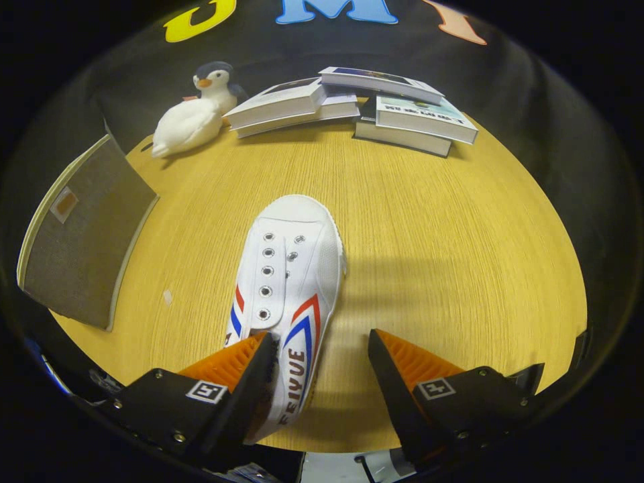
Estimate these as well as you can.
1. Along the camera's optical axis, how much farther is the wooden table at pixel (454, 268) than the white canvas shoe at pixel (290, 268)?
I'd say 0.041 meters.
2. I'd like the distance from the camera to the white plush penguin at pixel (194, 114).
Maybe 0.323 meters.
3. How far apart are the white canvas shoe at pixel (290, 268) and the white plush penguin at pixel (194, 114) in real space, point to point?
approx 0.434 meters
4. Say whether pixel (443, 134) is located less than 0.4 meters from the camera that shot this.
yes
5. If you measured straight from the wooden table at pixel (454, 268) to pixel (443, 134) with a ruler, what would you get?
Just about 0.247 meters.
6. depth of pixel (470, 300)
Roughly 0.183 meters.
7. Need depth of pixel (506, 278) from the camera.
I'd say 0.189 meters.
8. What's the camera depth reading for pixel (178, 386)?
Approximately 0.057 meters.
